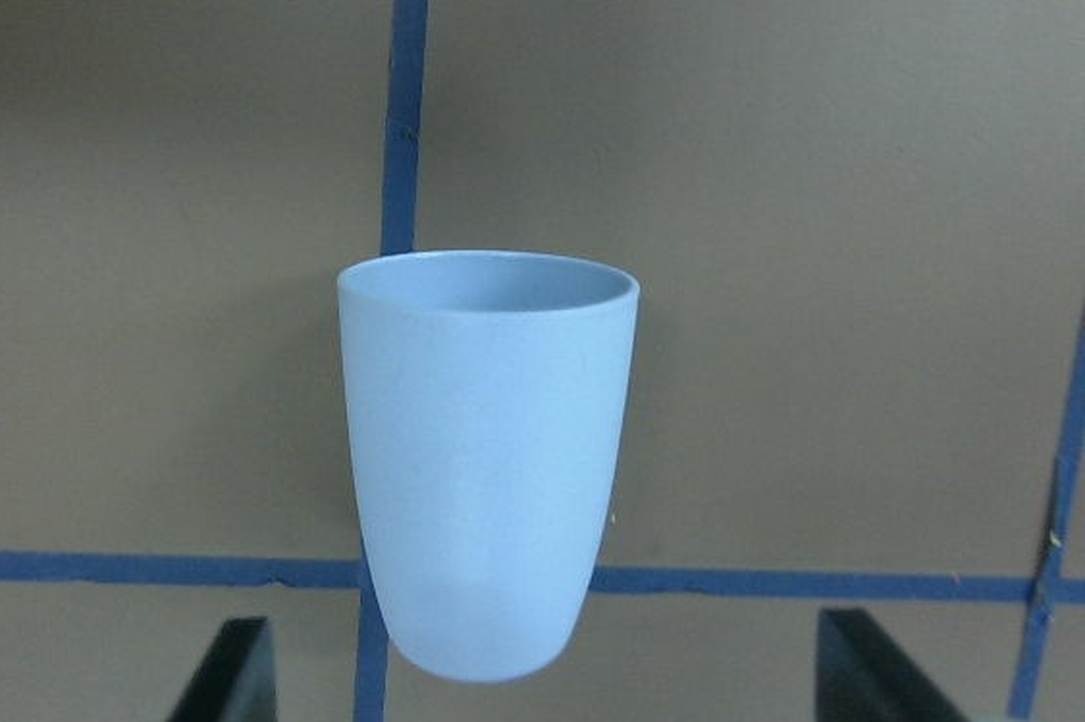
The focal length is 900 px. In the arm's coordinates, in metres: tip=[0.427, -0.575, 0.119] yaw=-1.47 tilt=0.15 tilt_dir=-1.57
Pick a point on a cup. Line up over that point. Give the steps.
Cup: pixel (488, 359)
Spot straight below the gripper: (486, 518)
Offset right in the image ≈ 0.000 m
Offset up in the image ≈ 0.041 m
Image right, in the arm's axes = (cos(yaw), sin(yaw)) = (cos(-1.47), sin(-1.47)) = (0.101, -0.995)
Image up, in the arm's axes = (-sin(yaw), cos(yaw)) = (0.995, 0.101)
Move = offset right × image right + offset up × image up = 0.000 × (0.101, -0.995) + 0.041 × (0.995, 0.101) = (0.041, 0.004) m
Target = tip + move = (0.427, -0.575) + (0.041, 0.004) = (0.468, -0.571) m
Length of the move = √(0.041² + 0.004²) = 0.041 m
Lined up to begin with (within 0.02 m)? 0.041 ≥ 0.02, so no
